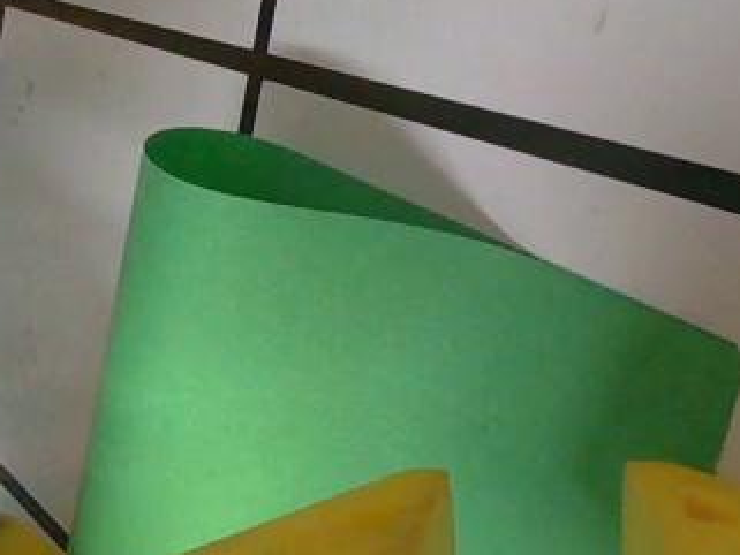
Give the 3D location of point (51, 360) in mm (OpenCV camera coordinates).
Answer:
(-63, 16, 198)

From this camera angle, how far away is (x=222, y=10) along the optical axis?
0.152m

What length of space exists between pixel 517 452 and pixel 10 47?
16.1 centimetres

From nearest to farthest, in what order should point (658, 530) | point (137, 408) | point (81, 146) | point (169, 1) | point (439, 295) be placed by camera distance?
point (658, 530) → point (439, 295) → point (137, 408) → point (169, 1) → point (81, 146)

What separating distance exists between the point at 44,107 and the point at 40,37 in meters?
0.015

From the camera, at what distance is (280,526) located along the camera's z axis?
8.2 centimetres

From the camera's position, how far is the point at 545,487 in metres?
0.104

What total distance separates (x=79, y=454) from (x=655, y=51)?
0.142m

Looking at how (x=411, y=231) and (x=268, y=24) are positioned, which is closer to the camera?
(x=411, y=231)

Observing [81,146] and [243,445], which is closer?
[243,445]

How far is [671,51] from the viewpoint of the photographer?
0.091 metres

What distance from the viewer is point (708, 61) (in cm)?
8.8

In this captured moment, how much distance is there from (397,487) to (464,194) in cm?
4.1

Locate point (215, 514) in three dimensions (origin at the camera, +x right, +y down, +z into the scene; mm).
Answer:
(-20, 31, 129)

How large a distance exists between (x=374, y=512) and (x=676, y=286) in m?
0.038

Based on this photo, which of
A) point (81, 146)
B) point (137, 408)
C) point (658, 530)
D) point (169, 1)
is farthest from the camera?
point (81, 146)

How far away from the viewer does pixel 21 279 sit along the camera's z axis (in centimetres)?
20.8

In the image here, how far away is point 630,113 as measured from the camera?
0.313 ft

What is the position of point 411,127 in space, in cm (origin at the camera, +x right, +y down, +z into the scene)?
(0.6, -2.0, 12.1)

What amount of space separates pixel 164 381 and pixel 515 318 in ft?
0.166

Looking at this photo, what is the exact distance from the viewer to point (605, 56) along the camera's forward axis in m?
0.097

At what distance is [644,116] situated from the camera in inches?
3.71

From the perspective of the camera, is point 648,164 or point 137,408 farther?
point 137,408
